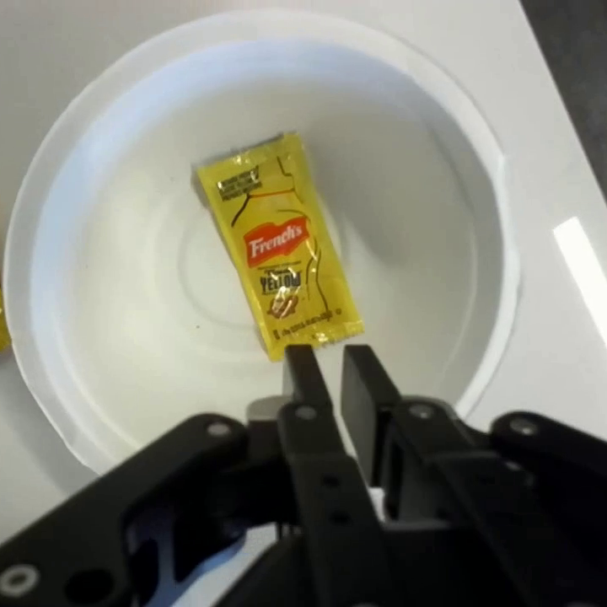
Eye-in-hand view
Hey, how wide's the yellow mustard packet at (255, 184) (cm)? I'd put it at 3.3 centimeters.
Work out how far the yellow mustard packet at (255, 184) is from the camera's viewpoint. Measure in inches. That's 7.9 inches.
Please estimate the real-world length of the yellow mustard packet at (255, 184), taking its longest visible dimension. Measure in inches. Maybe 2.7 inches.
